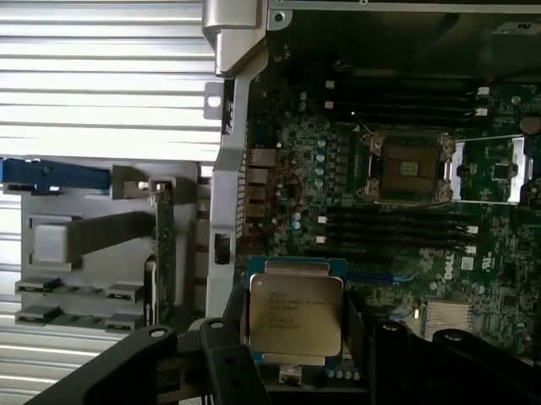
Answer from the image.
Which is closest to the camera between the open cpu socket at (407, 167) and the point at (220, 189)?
The point at (220, 189).
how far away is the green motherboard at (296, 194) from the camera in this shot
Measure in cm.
35.9 centimeters.
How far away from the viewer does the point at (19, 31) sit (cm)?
39.1 centimeters.
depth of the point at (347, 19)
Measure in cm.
21.6 centimeters.
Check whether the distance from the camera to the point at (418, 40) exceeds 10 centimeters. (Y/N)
Y.
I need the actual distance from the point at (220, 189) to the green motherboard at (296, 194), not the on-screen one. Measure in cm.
16.0 centimeters.
